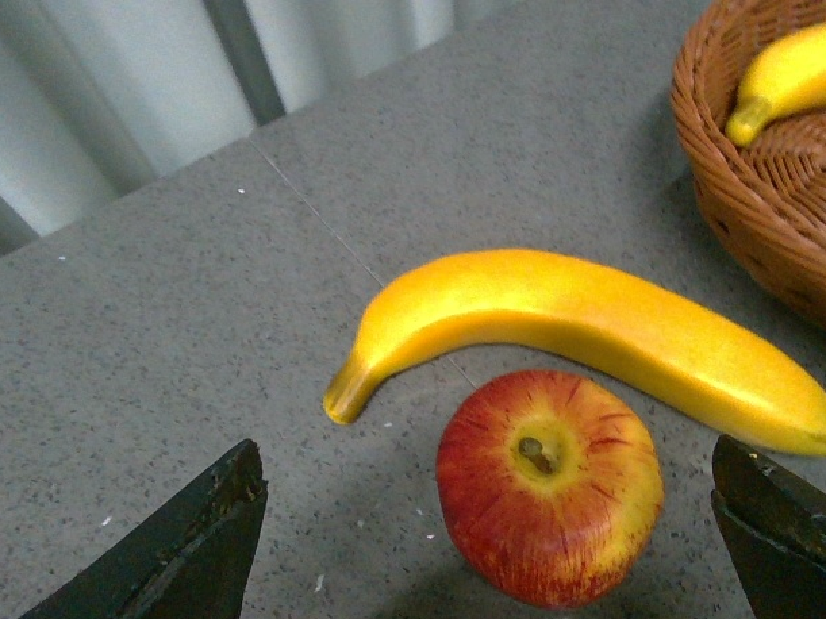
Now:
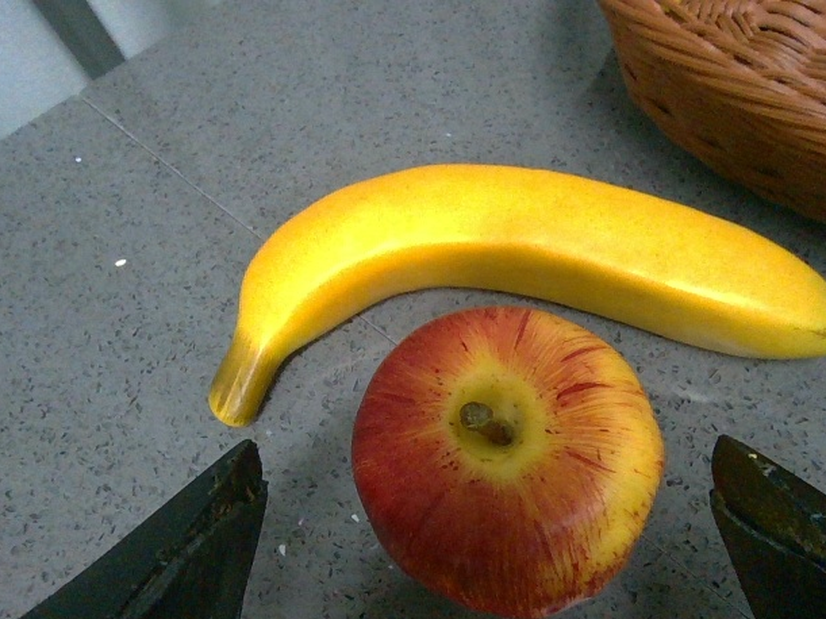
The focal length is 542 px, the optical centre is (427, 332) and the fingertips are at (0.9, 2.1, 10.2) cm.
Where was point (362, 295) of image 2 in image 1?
[453, 340]
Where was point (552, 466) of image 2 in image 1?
[578, 492]
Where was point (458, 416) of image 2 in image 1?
[517, 445]
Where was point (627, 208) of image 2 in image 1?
[673, 310]
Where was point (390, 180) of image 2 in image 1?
[490, 255]
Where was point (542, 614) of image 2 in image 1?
[554, 600]
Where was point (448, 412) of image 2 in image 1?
[510, 441]
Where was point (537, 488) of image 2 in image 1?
[566, 505]
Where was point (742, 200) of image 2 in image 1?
[781, 313]
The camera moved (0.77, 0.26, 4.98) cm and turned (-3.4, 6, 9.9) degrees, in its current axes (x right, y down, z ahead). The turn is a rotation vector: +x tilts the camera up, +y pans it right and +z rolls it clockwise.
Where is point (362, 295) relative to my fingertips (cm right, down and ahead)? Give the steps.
In image 1: (453, 340)
Lens distortion: small
Corrected for the turn = (453, 340) rotated by (3.4, -6, -9.9) degrees = (395, 308)
Shift in x = 395 - 362 = 33 px
Pixels from centre = 395 - 427 = -32 px
Depth = (focal length * move right - pixels from centre * move ahead) / shift = (542 * 0.77 - (-32) * 4.98) / 33 = (417.34 - (-159.36)) / 33 = 576.7 / 33 = 17.5 cm
Right of the camera = (x - centre x) * depth / focal length = (362 - 427) * 17.5 / 542 = -2.1 cm
Down from the camera = (y - centre y) * depth / focal length = (295 - 332) * 17.5 / 542 = -1.2 cm
Offset = (right, down, depth) - fingertips = (-2.1, -1.2, 17.5) - (0.9, 2.1, 10.2) = (-3.0, -3.3, 7.3) cm
Between the fingers? no
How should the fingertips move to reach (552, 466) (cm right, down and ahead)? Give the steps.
In image 1: (578, 492)
Lens distortion: small
Corrected for the turn = (578, 492) rotated by (3.4, -6, -9.9) degrees = (538, 432)
Shift in y = 432 - 466 = -34 px
Pixels from centre = 432 - 332 = 100 px
Depth = (focal length * move down - pixels from centre * move ahead) / shift = (542 * 0.26 - 100 * 4.98) / (-34) = (140.92 - 498) / (-34) = -357.08 / (-34) = 10.5 cm
Right of the camera = (x - centre x) * depth / focal length = (552 - 427) * 10.5 / 542 = 2.4 cm
Down from the camera = (y - centre y) * depth / focal length = (466 - 332) * 10.5 / 542 = 2.6 cm
Offset = (right, down, depth) - fingertips = (2.4, 2.6, 10.5) - (0.9, 2.1, 10.2) = (1.5, 0.5, 0.3) cm
Between the fingers? yes
